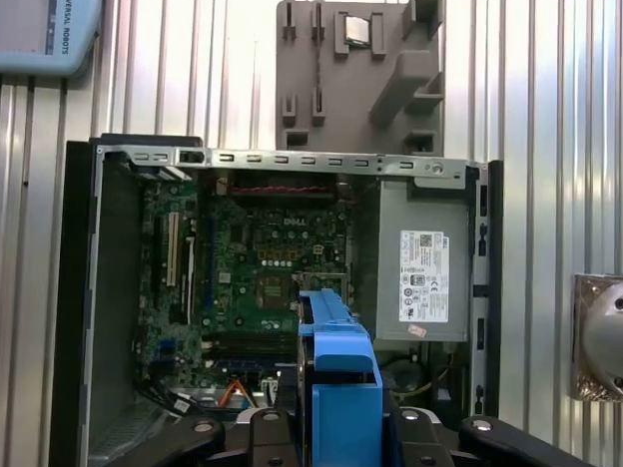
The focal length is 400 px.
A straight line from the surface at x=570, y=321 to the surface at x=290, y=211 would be 38.7cm long.
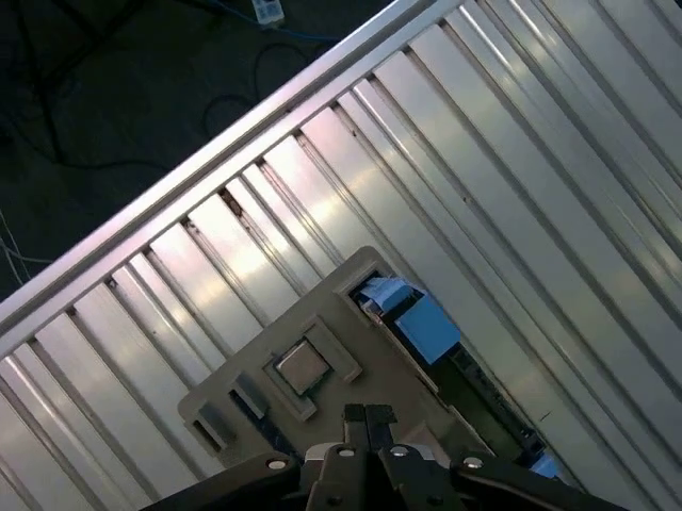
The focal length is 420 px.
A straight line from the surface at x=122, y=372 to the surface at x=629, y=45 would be 52.1cm long.
